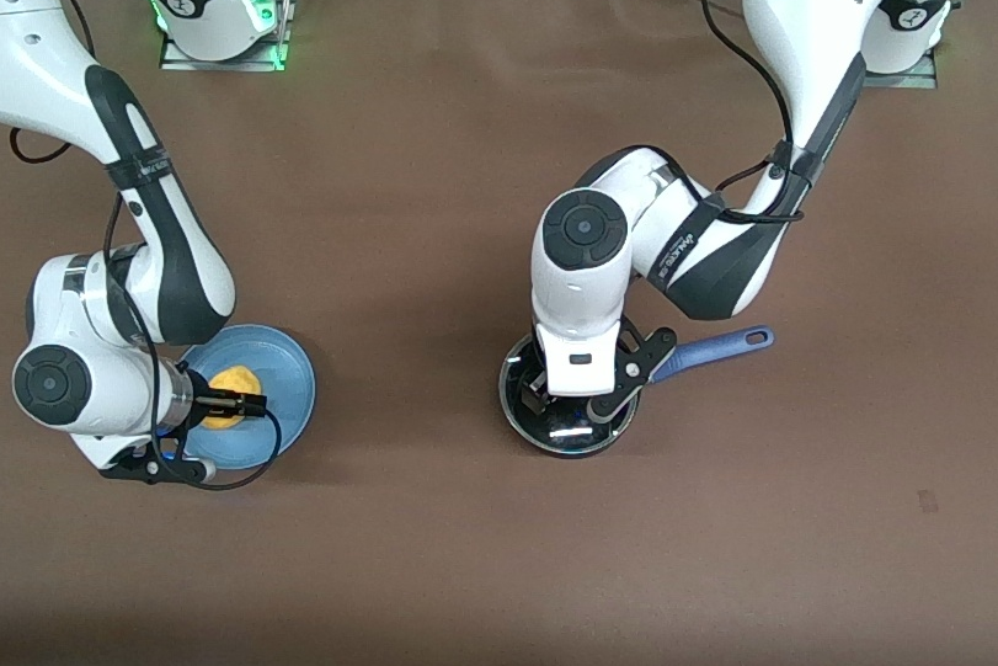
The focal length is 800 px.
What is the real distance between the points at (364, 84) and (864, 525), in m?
0.960
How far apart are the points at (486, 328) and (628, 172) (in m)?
0.472
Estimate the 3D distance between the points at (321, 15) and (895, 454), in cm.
108.6
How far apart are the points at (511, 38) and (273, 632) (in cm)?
92.4
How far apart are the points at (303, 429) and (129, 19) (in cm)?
75.0
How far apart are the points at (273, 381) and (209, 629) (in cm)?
32.1
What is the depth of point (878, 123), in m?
1.223
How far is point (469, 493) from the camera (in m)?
1.046
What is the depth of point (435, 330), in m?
1.118
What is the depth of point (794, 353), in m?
1.105
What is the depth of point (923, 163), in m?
1.204
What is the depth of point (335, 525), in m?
1.030
